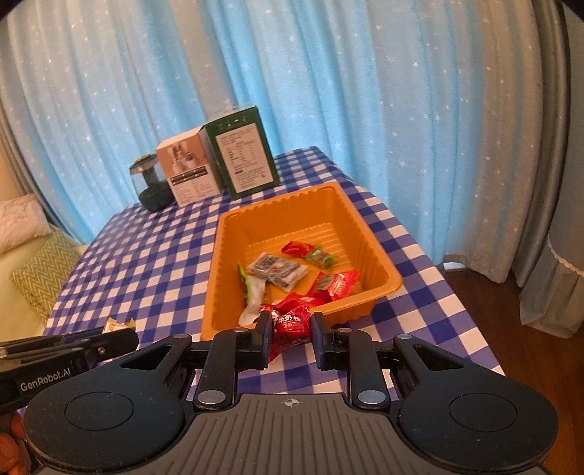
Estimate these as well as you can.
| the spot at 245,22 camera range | 65 centimeters |
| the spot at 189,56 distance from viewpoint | 65 centimeters |
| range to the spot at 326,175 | 64 centimeters |
